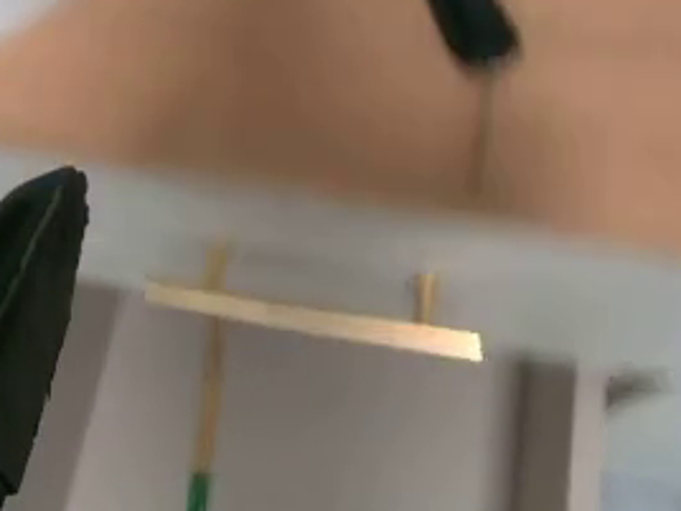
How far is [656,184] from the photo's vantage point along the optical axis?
28.4cm

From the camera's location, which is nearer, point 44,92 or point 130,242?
point 44,92

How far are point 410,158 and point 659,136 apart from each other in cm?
8.9

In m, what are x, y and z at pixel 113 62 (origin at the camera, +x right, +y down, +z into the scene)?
(-0.078, -0.066, 0.282)

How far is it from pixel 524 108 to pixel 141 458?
1.451 feet

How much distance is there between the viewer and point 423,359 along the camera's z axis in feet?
2.179

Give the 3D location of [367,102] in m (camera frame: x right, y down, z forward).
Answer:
(0.009, -0.053, 0.285)

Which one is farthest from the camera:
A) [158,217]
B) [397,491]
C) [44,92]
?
[397,491]

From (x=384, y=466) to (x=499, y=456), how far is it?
0.292ft

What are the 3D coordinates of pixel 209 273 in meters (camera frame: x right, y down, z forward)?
(-0.066, 0.008, 0.421)

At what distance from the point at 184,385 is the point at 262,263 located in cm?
26.8

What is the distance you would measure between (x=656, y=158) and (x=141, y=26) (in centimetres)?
18.5

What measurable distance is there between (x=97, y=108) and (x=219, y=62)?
0.145ft

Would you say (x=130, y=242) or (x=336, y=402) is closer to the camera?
(x=130, y=242)

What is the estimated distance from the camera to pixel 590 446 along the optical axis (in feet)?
1.736

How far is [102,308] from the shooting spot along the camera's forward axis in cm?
61.0

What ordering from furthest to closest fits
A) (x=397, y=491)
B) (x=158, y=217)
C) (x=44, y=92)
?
(x=397, y=491) → (x=158, y=217) → (x=44, y=92)

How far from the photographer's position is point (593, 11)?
12.05 inches

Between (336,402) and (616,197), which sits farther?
(336,402)

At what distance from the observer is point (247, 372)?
65.0cm

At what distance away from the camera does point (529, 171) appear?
0.282 metres

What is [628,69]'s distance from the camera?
29.7cm

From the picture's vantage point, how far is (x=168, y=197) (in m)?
0.343
